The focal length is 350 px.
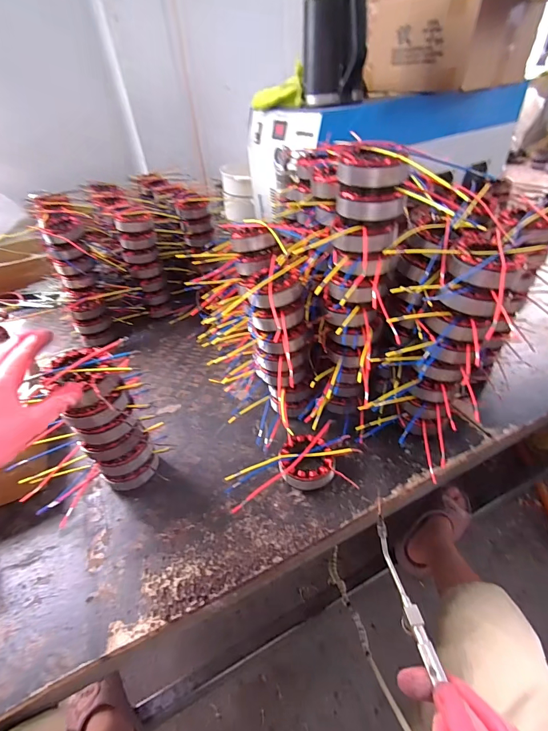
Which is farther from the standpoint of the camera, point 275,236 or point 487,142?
point 487,142

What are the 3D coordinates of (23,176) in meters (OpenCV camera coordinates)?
(-1.307, -0.988, 1.806)

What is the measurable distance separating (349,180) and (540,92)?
227.8cm

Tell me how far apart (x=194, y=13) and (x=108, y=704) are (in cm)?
194.4

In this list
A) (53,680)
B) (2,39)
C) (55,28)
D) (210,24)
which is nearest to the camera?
(53,680)

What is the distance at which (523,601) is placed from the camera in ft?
2.801

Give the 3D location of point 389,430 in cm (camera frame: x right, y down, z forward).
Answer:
(20.2, 11.4, 60.8)

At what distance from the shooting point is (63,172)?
2012mm

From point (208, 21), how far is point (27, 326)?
126.1cm

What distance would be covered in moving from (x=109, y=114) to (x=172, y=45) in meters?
1.147

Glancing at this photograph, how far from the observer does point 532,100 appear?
1849mm

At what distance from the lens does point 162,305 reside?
0.943 meters

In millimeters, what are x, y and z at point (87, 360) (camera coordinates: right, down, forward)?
(-241, -7, 447)

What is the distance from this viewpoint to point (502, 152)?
1.070 m

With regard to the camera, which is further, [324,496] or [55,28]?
[55,28]

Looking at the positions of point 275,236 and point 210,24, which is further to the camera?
point 210,24

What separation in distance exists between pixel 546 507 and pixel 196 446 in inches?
40.34

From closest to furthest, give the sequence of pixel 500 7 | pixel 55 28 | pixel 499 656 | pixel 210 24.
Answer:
pixel 499 656 < pixel 500 7 < pixel 210 24 < pixel 55 28

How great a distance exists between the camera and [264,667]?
2.628 feet

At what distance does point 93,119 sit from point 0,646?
101.12 inches

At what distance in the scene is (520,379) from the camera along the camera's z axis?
687 millimetres

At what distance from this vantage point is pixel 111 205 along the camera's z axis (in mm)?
882

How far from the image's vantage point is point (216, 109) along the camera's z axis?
4.626 feet
